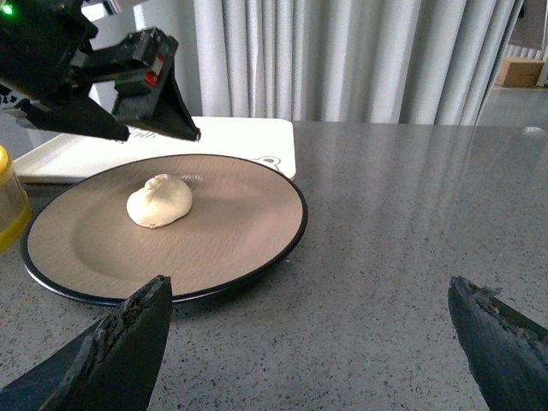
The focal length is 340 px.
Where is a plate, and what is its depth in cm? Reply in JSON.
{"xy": [213, 231], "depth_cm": 30.1}
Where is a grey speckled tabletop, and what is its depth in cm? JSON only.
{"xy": [410, 223], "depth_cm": 36.6}
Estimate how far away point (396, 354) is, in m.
0.224
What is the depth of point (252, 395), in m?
0.199
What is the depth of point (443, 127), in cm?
67.1
